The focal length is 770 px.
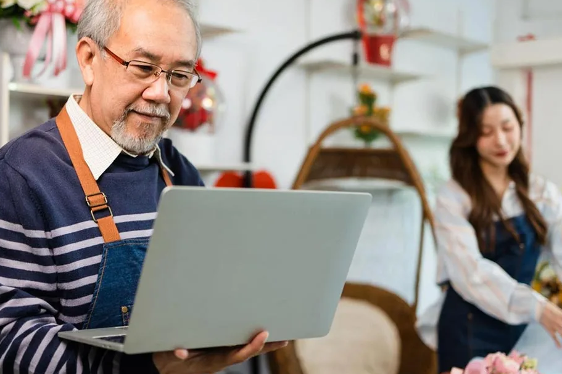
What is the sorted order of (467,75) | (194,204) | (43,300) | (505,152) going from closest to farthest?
1. (194,204)
2. (43,300)
3. (505,152)
4. (467,75)

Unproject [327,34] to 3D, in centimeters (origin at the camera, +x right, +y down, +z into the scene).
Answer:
(23, -76, 382)

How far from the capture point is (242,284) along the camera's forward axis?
109 cm

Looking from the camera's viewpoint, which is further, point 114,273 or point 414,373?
point 414,373

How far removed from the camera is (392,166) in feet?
12.2

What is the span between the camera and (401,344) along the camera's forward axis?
3.62 metres

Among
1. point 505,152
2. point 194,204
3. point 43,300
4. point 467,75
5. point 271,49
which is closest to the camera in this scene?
point 194,204

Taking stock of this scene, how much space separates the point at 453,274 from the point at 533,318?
36 centimetres

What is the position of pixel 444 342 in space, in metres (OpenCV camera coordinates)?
(0.60, 0.57, 2.84)

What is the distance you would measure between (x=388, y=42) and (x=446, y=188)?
41.9 inches

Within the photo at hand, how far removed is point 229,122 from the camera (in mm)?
3317

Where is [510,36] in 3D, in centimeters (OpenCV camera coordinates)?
(146, -96, 493)

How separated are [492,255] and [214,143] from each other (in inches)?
47.6

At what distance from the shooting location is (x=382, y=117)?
3.70 metres

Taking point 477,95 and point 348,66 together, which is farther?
point 348,66

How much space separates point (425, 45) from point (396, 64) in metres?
0.30

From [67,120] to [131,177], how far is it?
0.51 ft

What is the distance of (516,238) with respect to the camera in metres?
2.74

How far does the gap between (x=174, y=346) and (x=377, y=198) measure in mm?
2931

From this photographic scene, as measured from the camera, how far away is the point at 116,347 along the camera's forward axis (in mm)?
1009

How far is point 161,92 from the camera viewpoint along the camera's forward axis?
1.33 meters

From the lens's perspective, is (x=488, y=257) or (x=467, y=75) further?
(x=467, y=75)

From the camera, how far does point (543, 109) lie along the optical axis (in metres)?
3.84
